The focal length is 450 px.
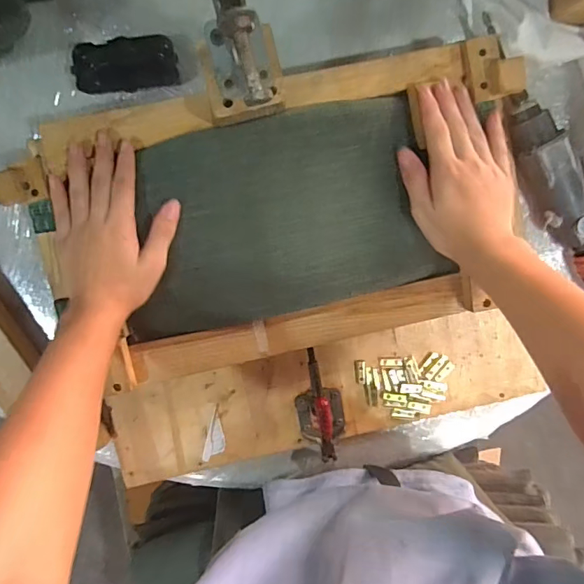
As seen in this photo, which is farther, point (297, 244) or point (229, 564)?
point (297, 244)

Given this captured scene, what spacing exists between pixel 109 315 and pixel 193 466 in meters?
0.249

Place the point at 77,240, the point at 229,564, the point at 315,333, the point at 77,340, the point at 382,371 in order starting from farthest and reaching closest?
the point at 382,371 > the point at 315,333 > the point at 77,240 > the point at 77,340 > the point at 229,564

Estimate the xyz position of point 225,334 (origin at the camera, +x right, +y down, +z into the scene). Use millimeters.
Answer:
(-73, 46, 497)

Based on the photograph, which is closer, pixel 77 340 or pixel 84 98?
pixel 77 340

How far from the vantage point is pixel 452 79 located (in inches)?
18.69

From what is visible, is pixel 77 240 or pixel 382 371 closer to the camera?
pixel 77 240

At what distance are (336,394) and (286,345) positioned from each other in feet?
0.337

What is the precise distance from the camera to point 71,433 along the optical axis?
35.0 centimetres

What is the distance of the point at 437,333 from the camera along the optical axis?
56.1 centimetres

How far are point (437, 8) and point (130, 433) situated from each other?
0.615 m

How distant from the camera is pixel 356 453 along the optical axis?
0.599 m

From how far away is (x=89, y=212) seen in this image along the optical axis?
0.444 meters

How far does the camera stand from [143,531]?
106.4 centimetres

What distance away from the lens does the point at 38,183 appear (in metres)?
0.455

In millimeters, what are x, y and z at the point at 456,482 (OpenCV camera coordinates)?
(183, 211, 514)

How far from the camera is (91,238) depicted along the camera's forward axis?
0.440 metres

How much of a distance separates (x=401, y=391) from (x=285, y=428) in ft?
0.491

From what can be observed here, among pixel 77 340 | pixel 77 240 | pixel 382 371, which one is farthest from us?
pixel 382 371

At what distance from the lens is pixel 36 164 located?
454 millimetres

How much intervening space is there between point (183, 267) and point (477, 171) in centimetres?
30.5

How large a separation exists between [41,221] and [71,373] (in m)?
0.182

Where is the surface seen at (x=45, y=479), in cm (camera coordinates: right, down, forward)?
(-17.3, 13.1, 31.7)
